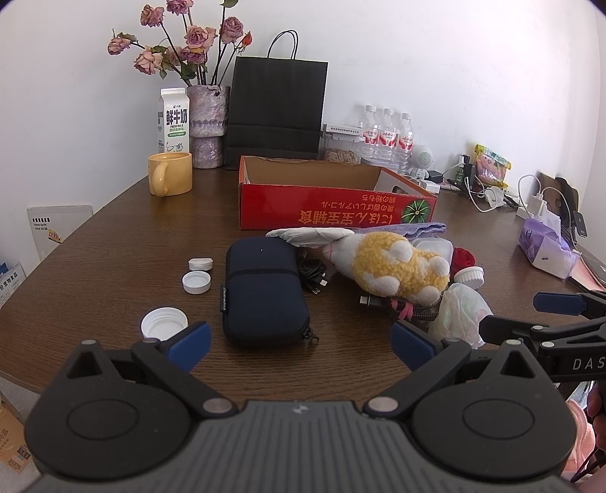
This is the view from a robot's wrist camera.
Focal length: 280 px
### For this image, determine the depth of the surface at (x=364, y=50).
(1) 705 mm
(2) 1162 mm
1

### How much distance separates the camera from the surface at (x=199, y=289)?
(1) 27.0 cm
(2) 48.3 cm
1

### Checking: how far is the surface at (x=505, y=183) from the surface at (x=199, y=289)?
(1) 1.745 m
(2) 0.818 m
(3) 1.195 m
3

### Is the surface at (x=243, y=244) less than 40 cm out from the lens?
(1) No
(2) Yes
2

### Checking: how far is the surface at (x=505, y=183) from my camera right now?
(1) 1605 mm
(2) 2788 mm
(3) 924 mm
3

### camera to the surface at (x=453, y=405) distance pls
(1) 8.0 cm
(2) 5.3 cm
2

